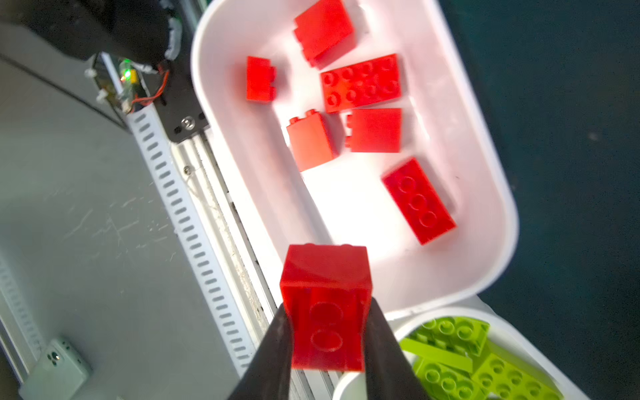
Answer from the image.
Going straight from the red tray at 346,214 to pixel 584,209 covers 19 cm.
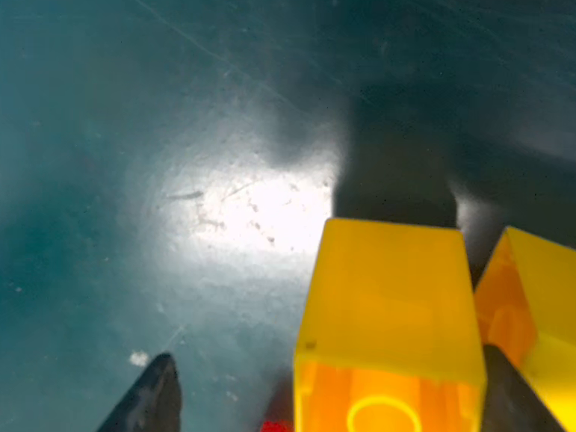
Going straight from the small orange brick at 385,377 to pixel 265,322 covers 6 cm.
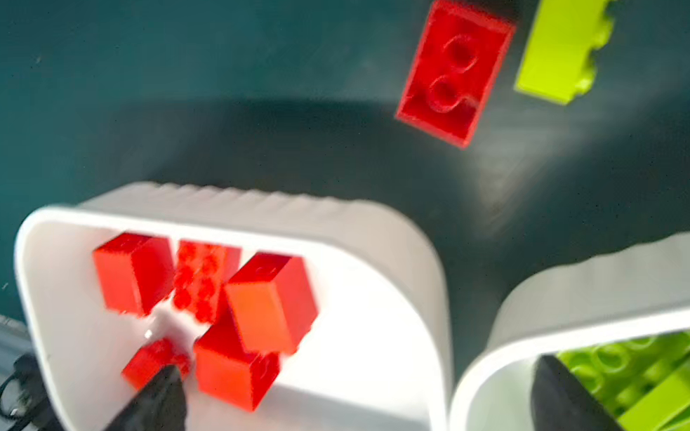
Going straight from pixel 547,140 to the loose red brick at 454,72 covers 5 cm.
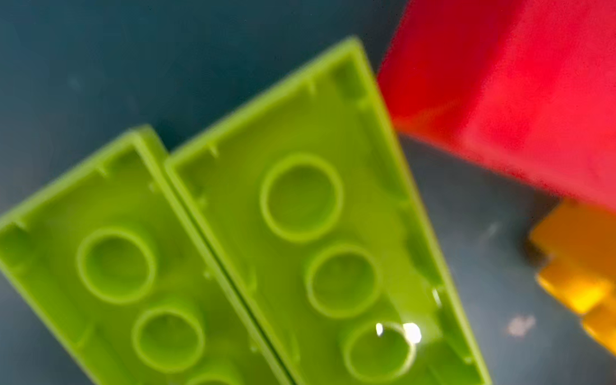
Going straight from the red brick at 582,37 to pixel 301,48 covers 4 cm.
